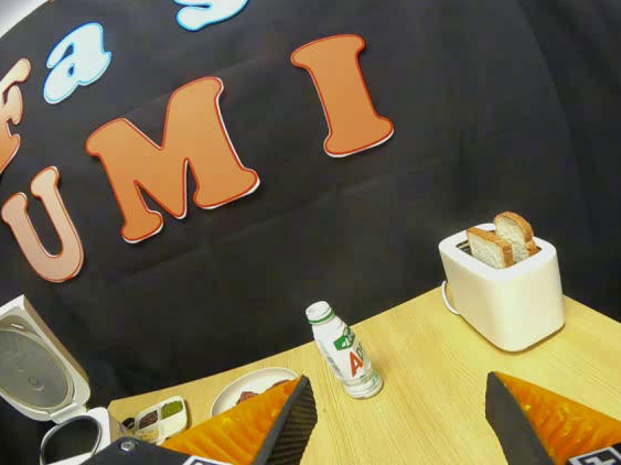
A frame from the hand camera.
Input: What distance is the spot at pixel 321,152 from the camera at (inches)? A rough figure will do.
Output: 30
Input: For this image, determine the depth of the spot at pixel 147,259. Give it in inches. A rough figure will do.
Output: 32
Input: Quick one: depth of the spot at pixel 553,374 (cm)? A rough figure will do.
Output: 35
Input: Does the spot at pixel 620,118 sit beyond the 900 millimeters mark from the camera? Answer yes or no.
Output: No
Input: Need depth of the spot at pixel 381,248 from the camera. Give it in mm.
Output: 810
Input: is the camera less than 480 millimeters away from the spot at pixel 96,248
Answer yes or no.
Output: No
